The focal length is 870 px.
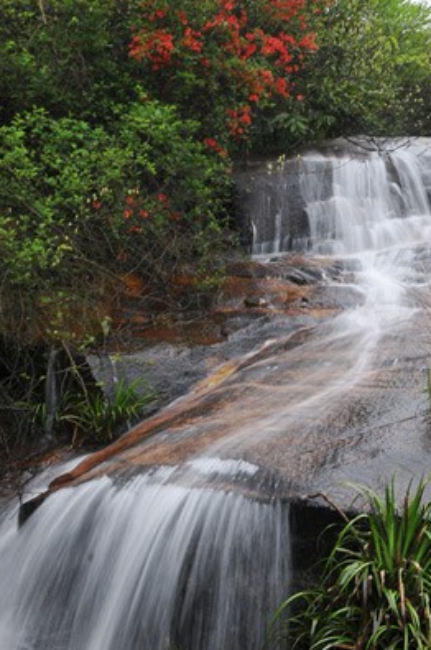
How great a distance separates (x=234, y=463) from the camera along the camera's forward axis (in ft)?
18.1

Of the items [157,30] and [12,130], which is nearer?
[12,130]

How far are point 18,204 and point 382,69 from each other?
6854 mm

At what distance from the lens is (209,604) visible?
16.1 feet

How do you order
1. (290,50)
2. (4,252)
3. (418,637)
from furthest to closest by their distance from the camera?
1. (290,50)
2. (4,252)
3. (418,637)

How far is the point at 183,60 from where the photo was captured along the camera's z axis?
33.9 ft

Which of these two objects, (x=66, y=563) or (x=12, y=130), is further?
(x=12, y=130)

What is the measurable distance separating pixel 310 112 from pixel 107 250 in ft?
14.5

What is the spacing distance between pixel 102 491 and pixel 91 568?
575 millimetres

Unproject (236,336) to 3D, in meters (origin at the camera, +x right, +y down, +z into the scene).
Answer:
(0.21, 0.12, 8.82)

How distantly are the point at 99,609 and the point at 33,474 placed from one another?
6.92ft

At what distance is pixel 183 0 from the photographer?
1013 centimetres

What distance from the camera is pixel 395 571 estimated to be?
165 inches

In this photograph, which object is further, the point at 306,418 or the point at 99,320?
the point at 99,320

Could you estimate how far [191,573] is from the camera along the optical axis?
16.4 ft

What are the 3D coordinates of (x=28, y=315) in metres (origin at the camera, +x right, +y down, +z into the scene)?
(-1.76, -0.09, 8.25)

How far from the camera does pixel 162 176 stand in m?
10.0

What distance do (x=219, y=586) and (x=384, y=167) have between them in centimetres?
870

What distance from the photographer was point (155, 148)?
9759 mm

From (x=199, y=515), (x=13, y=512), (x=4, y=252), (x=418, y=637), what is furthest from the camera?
(x=4, y=252)

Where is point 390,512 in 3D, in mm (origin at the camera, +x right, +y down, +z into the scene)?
(883, 945, 4326)

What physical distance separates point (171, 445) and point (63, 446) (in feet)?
5.88

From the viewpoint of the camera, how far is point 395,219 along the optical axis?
11.8 m
